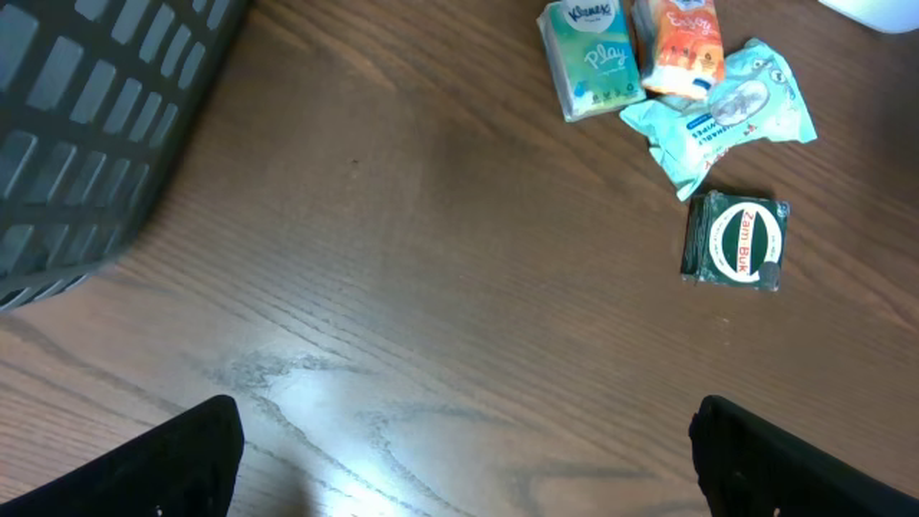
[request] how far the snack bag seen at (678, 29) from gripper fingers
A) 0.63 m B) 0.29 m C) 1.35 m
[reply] B
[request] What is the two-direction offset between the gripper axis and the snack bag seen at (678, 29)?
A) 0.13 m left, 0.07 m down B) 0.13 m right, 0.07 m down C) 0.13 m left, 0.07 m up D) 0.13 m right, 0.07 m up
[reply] D
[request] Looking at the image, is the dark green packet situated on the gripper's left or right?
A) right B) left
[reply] A
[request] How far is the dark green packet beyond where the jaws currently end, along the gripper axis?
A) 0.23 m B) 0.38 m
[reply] A
